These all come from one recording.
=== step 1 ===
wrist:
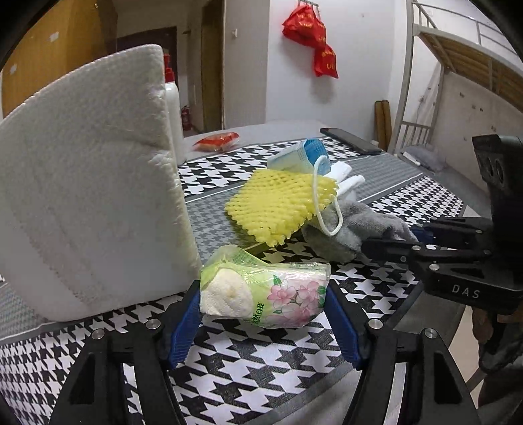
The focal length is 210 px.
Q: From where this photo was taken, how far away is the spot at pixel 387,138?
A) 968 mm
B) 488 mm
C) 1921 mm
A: C
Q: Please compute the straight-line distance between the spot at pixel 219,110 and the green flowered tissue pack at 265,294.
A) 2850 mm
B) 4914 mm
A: A
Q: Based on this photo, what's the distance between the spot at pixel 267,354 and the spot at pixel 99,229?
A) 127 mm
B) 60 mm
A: A
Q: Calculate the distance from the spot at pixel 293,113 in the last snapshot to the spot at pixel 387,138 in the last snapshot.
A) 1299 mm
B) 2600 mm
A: A
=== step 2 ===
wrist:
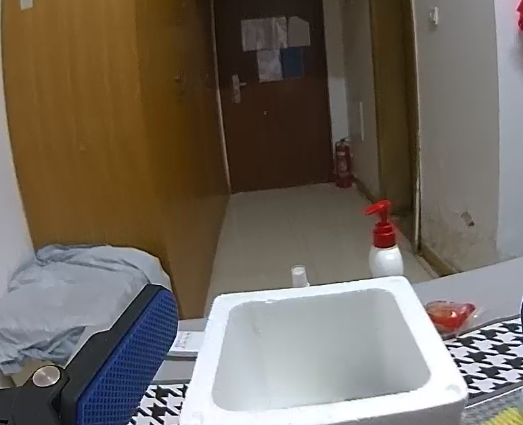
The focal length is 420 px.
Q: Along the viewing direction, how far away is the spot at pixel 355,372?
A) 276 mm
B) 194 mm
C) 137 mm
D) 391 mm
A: D
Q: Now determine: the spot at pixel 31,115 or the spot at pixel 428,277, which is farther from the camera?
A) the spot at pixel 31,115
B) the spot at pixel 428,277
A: B
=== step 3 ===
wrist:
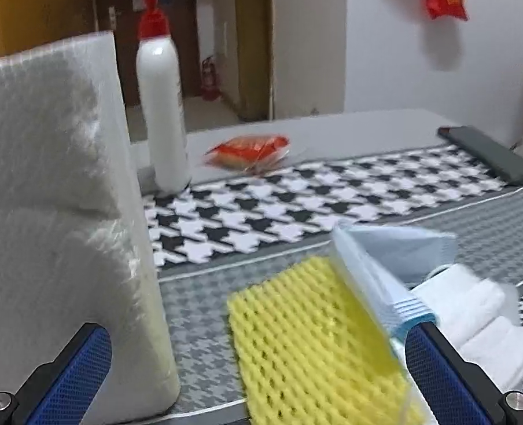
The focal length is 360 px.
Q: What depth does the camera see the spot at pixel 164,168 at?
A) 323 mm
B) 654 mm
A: A
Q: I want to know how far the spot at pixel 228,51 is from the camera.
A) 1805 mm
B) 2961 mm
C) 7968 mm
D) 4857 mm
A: B
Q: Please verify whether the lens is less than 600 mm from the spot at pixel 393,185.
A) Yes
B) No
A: A
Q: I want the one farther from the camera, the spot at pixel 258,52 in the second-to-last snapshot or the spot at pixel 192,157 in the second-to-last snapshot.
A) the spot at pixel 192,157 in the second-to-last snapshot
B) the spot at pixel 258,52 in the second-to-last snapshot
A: B
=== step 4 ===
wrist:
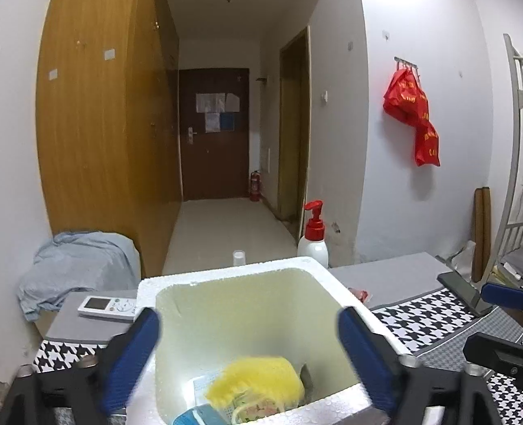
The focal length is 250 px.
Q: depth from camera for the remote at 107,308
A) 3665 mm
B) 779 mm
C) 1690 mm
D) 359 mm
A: D
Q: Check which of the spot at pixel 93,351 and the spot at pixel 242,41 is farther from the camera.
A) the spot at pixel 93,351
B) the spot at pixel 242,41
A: B
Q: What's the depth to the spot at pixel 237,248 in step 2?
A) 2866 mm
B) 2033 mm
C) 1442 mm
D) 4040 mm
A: A
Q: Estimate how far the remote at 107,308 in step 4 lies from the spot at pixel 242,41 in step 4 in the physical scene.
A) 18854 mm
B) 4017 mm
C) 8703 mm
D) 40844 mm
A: B
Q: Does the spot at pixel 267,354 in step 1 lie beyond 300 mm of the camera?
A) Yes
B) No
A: B
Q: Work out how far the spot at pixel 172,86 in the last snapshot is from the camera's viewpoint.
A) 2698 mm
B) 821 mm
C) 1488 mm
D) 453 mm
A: A
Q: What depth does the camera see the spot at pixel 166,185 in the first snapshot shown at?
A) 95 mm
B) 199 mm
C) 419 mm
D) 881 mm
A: A
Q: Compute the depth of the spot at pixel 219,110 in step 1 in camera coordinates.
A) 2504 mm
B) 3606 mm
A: A
